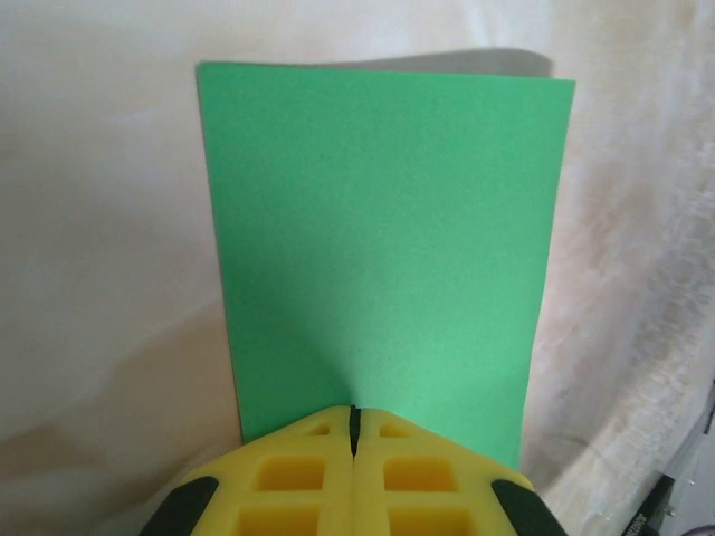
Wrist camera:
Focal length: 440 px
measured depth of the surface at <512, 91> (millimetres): 97
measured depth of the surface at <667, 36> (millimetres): 155
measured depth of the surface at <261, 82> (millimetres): 62
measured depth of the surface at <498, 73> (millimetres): 97
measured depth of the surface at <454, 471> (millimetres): 67
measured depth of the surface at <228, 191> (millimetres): 63
